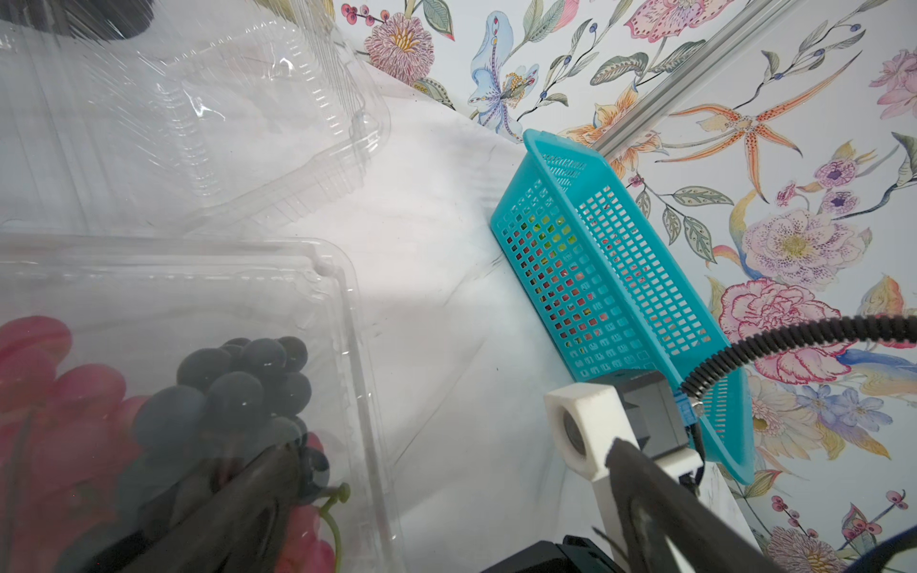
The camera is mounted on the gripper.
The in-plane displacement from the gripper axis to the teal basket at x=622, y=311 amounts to 147 millimetres to the right and 63 millimetres down.
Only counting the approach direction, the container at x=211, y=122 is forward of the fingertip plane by 190 millimetres.
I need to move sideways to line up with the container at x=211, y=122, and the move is 173 millimetres to the left.
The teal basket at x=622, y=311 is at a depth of 282 millimetres.
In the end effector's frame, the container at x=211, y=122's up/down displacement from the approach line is 78 millimetres up.
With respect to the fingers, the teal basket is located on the right.
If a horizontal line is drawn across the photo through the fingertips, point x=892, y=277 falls above it.
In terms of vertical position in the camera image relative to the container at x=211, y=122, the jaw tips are further down.
